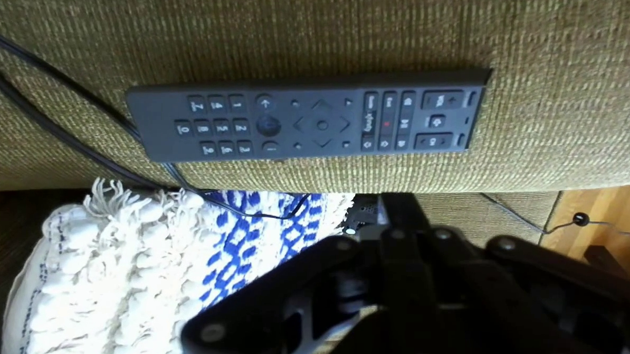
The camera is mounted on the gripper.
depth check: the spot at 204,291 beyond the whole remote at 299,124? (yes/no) Yes
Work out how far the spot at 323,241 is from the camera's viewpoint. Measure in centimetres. Around 12.2cm
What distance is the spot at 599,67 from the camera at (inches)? Around 7.5in
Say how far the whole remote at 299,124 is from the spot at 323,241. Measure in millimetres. Around 88mm
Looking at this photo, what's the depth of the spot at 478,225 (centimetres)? Around 56.8cm
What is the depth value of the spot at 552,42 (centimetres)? Around 18.8cm
